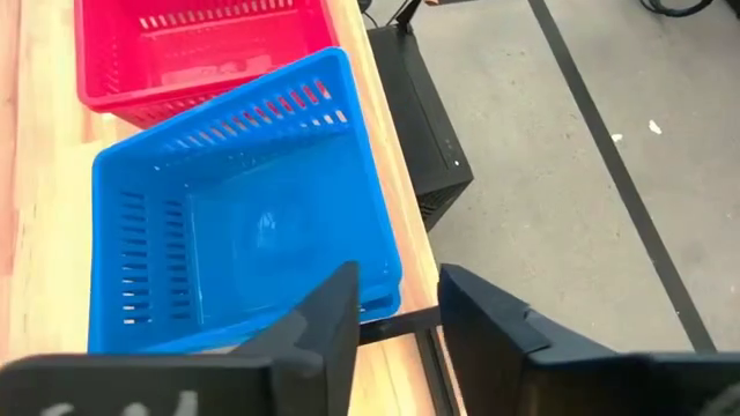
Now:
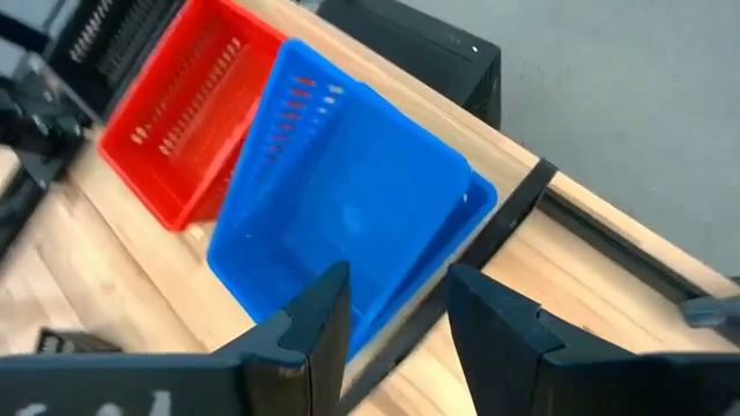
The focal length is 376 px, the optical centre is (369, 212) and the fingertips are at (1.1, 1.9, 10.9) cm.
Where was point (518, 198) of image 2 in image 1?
[410, 320]
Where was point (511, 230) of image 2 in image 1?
[383, 337]
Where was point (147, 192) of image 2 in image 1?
[90, 45]
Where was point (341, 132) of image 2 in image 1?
[318, 154]
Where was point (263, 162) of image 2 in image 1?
[229, 120]
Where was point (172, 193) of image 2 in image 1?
[116, 69]
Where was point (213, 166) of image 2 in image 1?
[179, 81]
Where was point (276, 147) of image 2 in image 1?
[252, 119]
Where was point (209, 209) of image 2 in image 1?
[140, 114]
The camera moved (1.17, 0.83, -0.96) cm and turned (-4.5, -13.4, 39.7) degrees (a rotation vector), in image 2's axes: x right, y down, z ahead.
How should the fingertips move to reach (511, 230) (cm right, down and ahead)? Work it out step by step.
Same point in image 1: (383, 337)
Lens distortion: small
Corrected for the turn = (383, 337) rotated by (4.5, 13.4, -39.7) degrees = (537, 244)
Parallax in x = 537 - 511 = 26 px
Pixels from centre = 537 - 369 = 168 px
Depth = (focal length · move right - pixels from centre · move ahead) / parallax = (376 · 1.17 - 168 · (-0.96)) / 26 = (439.92 - (-161.28)) / 26 = 601.2 / 26 = 23.1 cm
Right of the camera = (x - centre x) · depth / focal length = (511 - 369) · 23.1 / 376 = 8.7 cm
Down from the camera = (y - centre y) · depth / focal length = (230 - 212) · 23.1 / 376 = 1.1 cm
From the fingertips = (right, down, depth) - fingertips = (8.7, 1.1, 23.1) - (1.1, 1.9, 10.9) = (7.6, -0.8, 12.2) cm
Between the fingers? no
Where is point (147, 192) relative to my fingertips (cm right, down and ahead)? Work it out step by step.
Same point in image 1: (90, 45)
Lens distortion: small, but there's too little parallax to triangulate reliably
Depth by eye ≈ 27.4 cm
Right of the camera = (x - centre x) · depth / focal length = (147 - 369) · 27.4 / 376 = -16.2 cm
Down from the camera = (y - centre y) · depth / focal length = (192 - 212) · 27.4 / 376 = -1.5 cm
From the fingertips = (right, down, depth) - fingertips = (-16.2, -1.5, 27.4) - (1.1, 1.9, 10.9) = (-17.3, -3.4, 16.5) cm
Between the fingers? no
